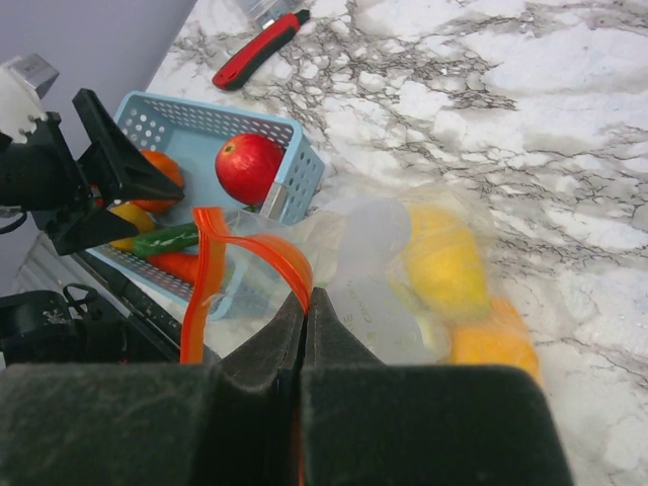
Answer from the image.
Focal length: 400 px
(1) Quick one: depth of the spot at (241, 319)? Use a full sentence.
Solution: Relative to the camera, the spot at (241, 319) sits at a depth of 0.441 metres.
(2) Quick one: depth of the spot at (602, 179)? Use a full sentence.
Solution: Relative to the camera, the spot at (602, 179) sits at a depth of 0.338 metres.
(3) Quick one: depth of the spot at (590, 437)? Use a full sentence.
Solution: Relative to the camera, the spot at (590, 437) sits at a depth of 0.297 metres.
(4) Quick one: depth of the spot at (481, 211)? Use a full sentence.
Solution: Relative to the camera, the spot at (481, 211) sits at a depth of 0.374 metres.
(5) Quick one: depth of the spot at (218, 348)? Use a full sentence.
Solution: Relative to the camera, the spot at (218, 348) sits at a depth of 0.460 metres.
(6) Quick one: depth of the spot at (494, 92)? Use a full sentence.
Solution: Relative to the camera, the spot at (494, 92) sits at a depth of 0.398 metres.
